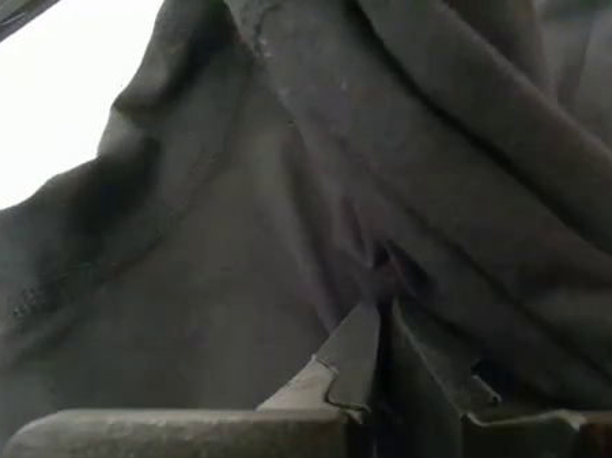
* **the black cloth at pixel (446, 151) lateral side vs the fingertips:** right
